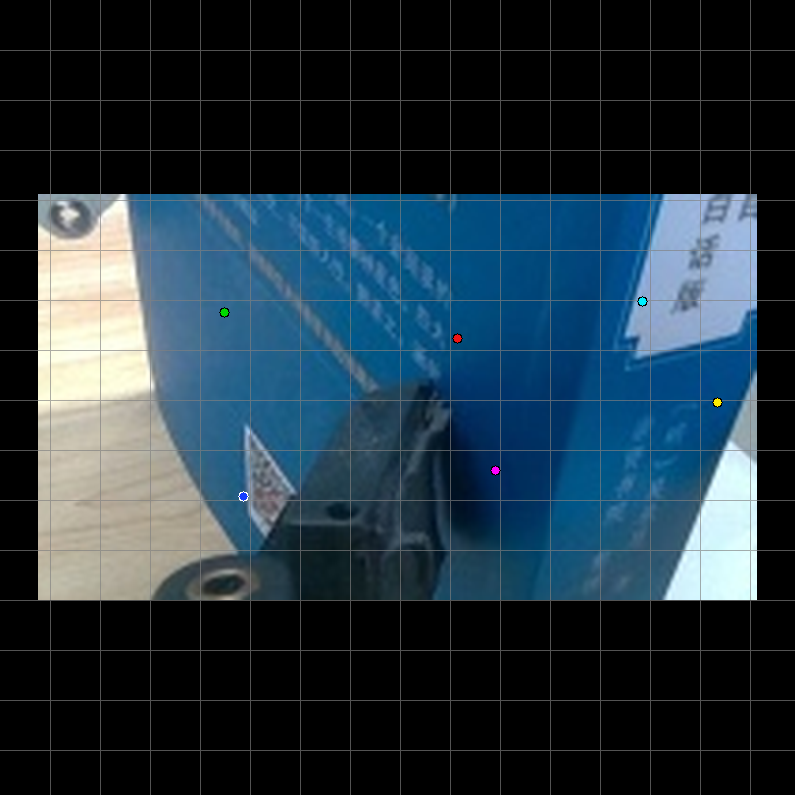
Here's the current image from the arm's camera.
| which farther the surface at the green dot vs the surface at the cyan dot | the surface at the green dot |
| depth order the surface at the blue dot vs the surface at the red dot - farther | the surface at the blue dot |
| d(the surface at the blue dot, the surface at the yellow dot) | 13.6 centimetres |
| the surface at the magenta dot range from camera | 7.9 centimetres |
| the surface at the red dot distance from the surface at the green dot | 10.1 centimetres |
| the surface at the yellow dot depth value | 7.4 centimetres |
